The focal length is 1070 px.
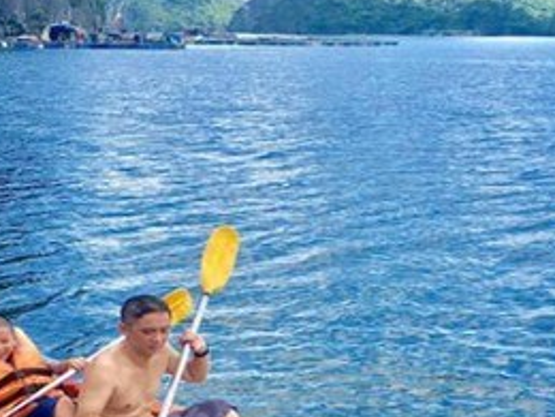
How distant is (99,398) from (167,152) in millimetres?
26244

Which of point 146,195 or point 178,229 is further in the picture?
point 146,195

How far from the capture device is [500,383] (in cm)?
1261

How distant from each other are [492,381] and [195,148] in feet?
82.0

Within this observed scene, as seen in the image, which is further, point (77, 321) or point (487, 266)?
point (487, 266)

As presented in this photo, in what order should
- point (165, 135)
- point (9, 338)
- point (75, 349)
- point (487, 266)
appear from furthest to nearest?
point (165, 135) → point (487, 266) → point (75, 349) → point (9, 338)

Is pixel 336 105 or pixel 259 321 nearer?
pixel 259 321

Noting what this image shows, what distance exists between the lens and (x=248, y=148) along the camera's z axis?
36.9 m

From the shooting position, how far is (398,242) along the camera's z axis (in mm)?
20957

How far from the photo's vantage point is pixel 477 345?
14158 mm

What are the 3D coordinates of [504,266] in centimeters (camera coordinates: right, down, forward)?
(402, 102, 1886)

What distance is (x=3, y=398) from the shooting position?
420 inches

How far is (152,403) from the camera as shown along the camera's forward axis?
32.7 feet

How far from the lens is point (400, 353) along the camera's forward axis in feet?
45.5

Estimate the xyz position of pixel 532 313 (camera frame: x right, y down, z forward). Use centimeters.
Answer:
(376, 154, 1566)

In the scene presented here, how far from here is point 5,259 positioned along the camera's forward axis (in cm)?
1880

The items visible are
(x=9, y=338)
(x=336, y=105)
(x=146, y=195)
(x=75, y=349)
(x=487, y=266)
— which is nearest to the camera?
(x=9, y=338)

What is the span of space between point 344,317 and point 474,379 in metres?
3.09

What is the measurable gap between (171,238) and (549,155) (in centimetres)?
1778

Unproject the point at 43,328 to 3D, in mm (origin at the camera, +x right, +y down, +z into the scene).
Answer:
(-3283, 1681, 14929)

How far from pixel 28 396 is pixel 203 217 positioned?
13043 mm

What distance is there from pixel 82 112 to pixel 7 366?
39839 mm

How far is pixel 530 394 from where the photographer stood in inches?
483
